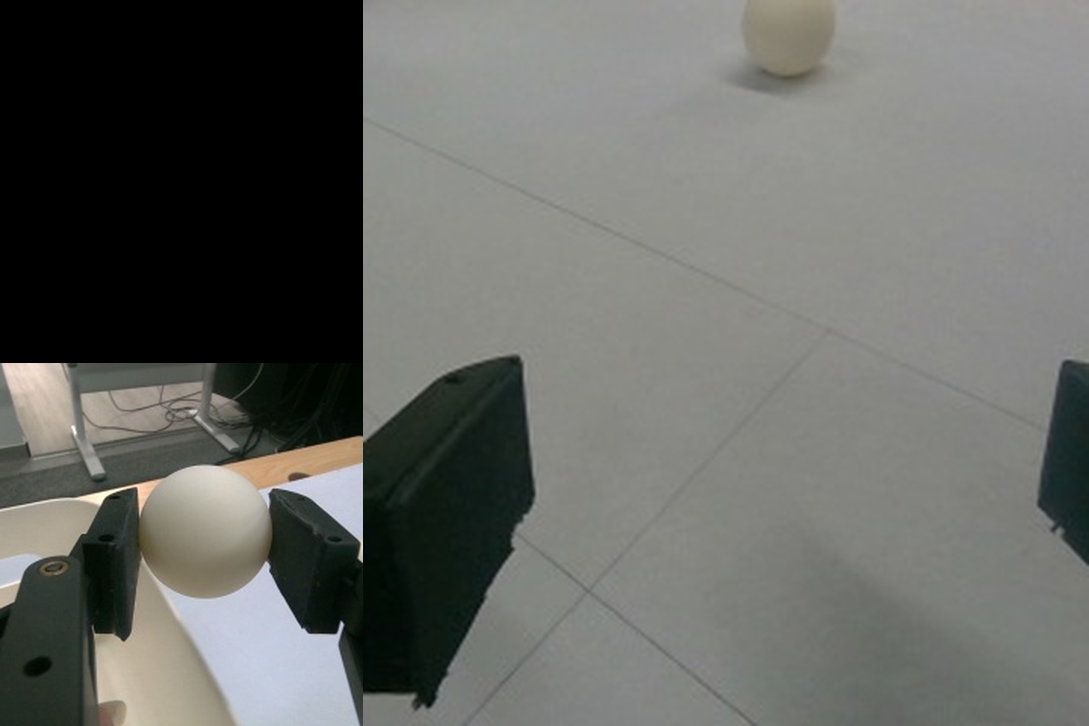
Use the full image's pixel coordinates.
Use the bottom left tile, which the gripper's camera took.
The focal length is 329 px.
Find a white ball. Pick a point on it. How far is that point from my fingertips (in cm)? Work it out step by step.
Where the fingertips would meet: at (197, 530), depth ≈ 10.8 cm
White ball: at (205, 530), depth ≈ 10.1 cm
Forward = object depth - fingertip depth = 10.1 - 10.8 = -0.7 cm
Right of the fingertips ≈ 0.2 cm
Down from the fingertips ≈ 0.0 cm
Distance = √(forward² + right² + down²) = √((-0.7)² + 0.2² + 0.0²) = 0.7 cm
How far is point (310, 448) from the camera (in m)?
0.63
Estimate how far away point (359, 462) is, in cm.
61.2
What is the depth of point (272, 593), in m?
0.35
